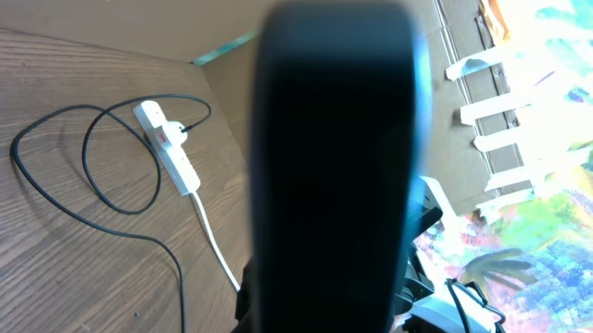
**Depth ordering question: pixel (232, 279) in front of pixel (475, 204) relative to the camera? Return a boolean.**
True

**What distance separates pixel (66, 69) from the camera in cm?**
47.8 cm.

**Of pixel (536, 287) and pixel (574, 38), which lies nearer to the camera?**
Pixel (574, 38).

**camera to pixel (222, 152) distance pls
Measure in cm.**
91.6 cm.

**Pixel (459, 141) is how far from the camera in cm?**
96.7 cm.

